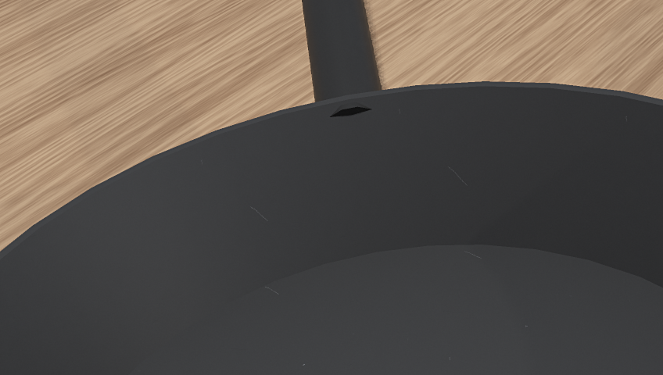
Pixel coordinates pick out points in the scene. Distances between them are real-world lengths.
**Any idea how far the spot at (82, 39) is from the spot at (313, 123)?**
0.233 m

**Any idea how far the spot at (572, 323) is from the spot at (379, 120)?**
0.086 m

**Any idea how far the spot at (183, 217) is from the spot at (439, 125)?**
0.082 m

**The spot at (439, 125) — depth?**
0.326 m

**Which sits in front relative to the camera, the spot at (578, 79) or the spot at (379, 120)?**
the spot at (379, 120)

**With the spot at (572, 323) as zero, what's the depth of the spot at (82, 39)?**
0.236 m

**what is distance of the spot at (313, 123) to the camera**
0.330 m

**At what distance from the camera does the spot at (183, 217) appear?**
0.320 m

